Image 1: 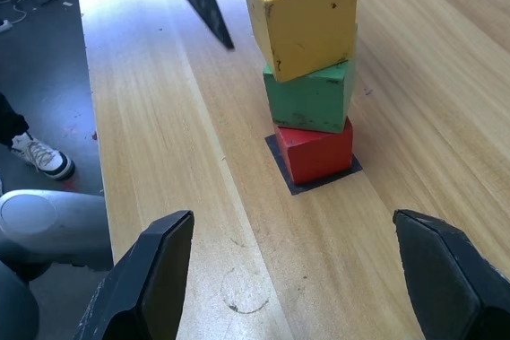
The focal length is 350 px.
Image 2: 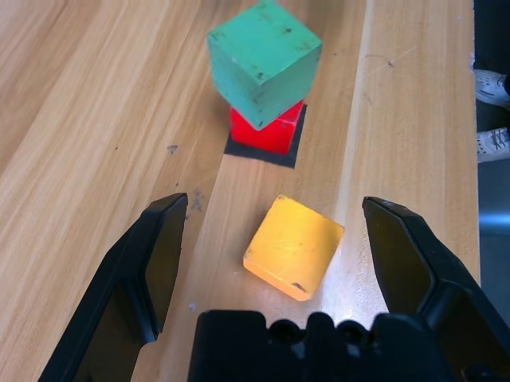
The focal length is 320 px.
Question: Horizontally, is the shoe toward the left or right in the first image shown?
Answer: Left

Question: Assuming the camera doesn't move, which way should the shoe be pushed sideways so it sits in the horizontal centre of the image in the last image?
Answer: Left

